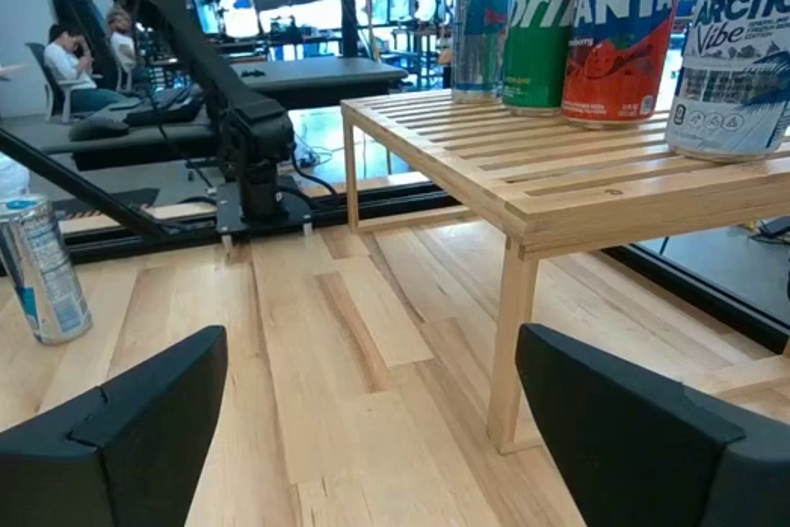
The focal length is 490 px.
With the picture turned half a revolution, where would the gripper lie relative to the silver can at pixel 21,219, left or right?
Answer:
left
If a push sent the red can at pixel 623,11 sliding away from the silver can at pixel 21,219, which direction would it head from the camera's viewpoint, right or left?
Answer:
right
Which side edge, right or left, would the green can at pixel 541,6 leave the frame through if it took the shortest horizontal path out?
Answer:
right
